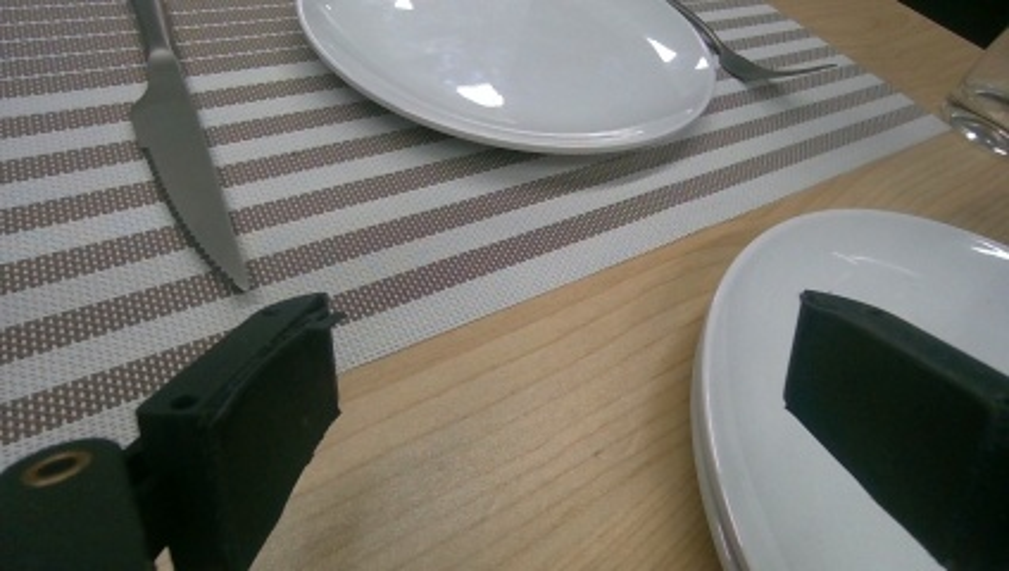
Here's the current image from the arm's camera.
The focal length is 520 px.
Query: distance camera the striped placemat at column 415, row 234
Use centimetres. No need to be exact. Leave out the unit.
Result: 18
